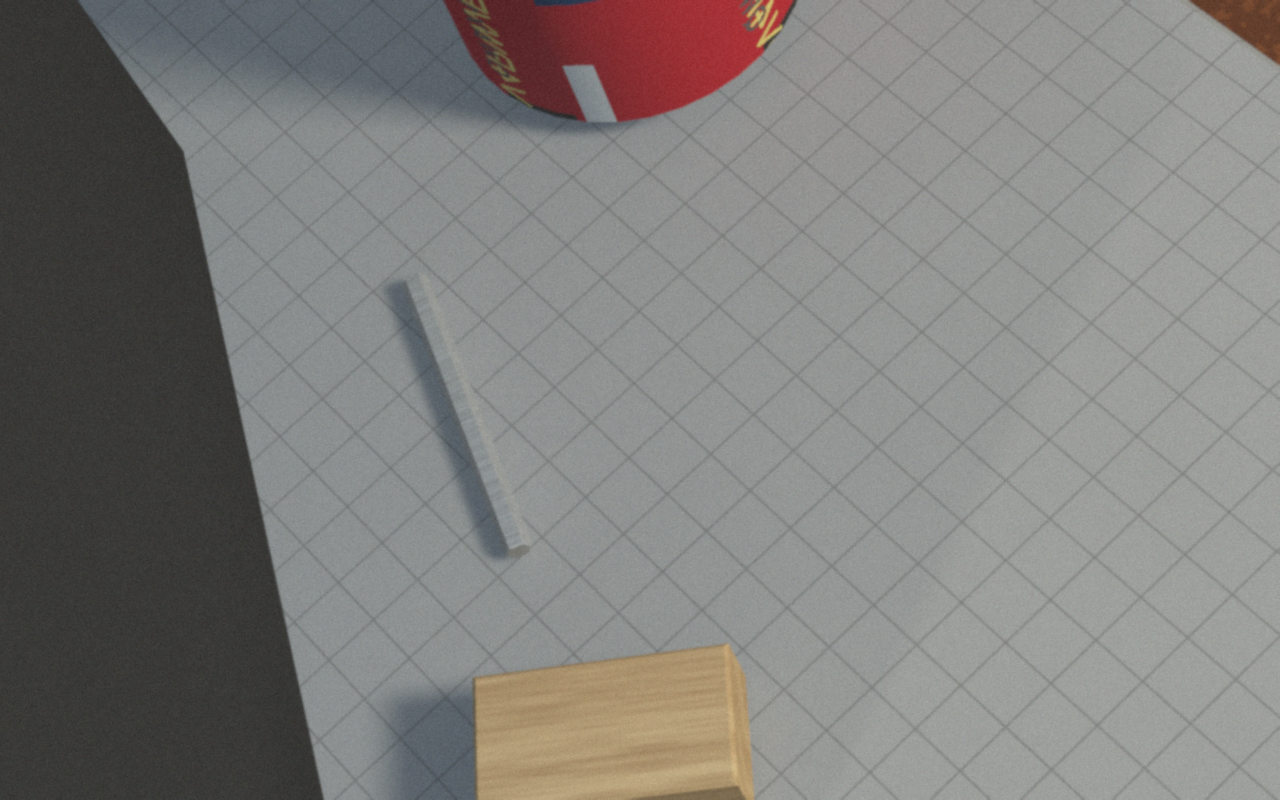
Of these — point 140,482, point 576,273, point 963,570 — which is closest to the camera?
point 140,482

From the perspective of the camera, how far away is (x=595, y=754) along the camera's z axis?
0.441 metres

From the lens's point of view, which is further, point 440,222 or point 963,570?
point 440,222

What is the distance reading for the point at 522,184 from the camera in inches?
20.25

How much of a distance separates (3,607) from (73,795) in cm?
2.5

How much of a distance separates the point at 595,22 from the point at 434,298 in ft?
0.202

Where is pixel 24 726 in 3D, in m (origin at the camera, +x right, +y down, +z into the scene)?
(-0.075, 0.040, 0.329)

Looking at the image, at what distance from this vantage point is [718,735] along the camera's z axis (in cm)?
43.7

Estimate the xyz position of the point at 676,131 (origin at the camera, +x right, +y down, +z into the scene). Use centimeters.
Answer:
(0.7, -5.1, 51.2)

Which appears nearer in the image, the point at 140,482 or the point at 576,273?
the point at 140,482

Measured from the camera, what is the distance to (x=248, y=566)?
47.0 centimetres

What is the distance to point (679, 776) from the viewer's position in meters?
0.436

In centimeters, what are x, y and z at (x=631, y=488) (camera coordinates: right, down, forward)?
(-0.2, 1.6, 48.0)

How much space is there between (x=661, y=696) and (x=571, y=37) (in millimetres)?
122

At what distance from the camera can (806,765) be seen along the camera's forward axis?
44.9 centimetres

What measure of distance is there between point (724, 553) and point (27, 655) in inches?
6.27

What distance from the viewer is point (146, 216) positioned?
19.11 inches

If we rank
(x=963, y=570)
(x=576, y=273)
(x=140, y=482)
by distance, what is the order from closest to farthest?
1. (x=140, y=482)
2. (x=963, y=570)
3. (x=576, y=273)

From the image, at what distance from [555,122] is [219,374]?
0.081 meters

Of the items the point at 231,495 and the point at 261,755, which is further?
the point at 231,495

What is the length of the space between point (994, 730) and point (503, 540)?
0.093m

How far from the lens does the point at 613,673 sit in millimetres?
446

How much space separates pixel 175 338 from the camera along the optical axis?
47.5 cm
